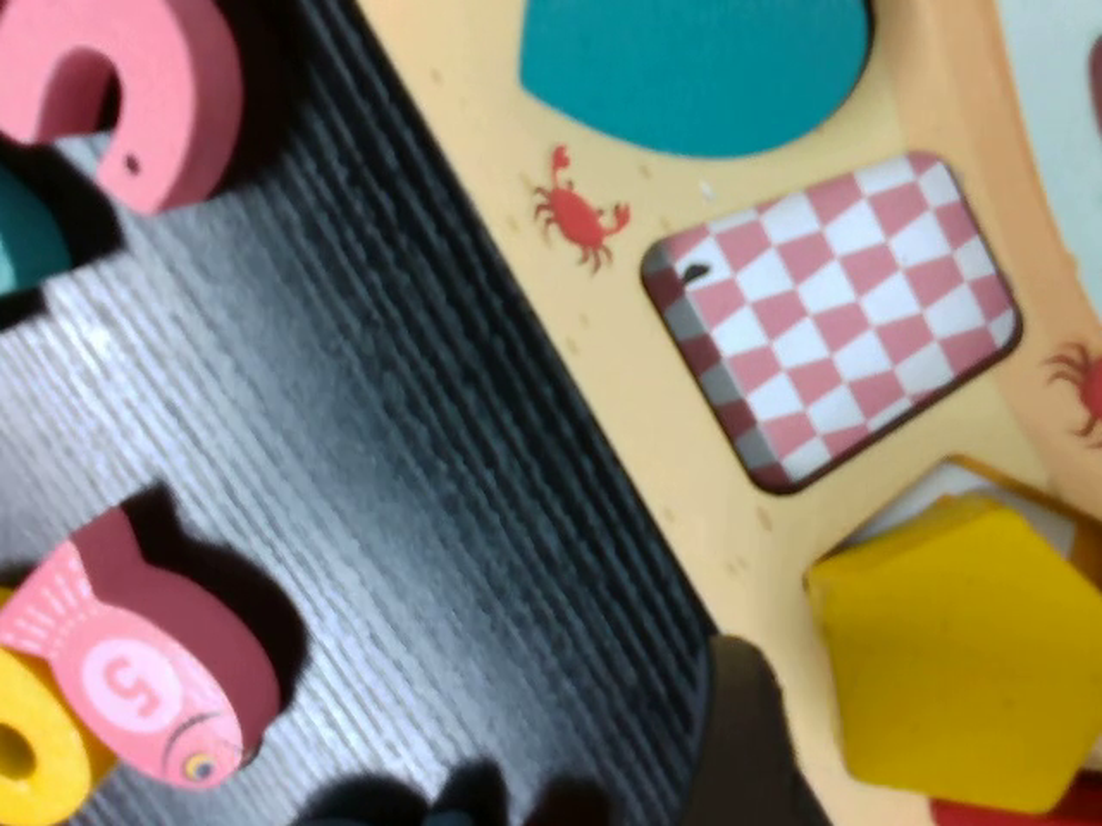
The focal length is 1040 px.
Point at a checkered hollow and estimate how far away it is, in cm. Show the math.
Position in the image: (848, 300)
Edge pixels: (781, 200), (901, 417)
Apparent size = sqrt((901 - 781)^2 + (417 - 200)^2) = 248 px
Physical size ≈ 2.9 cm
Depth = focal length * physical size / apparent size = 1040 * 2.9 / 248 = 12.2 cm
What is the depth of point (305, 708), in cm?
15.4
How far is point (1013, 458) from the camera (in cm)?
11.9
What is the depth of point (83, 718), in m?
0.15
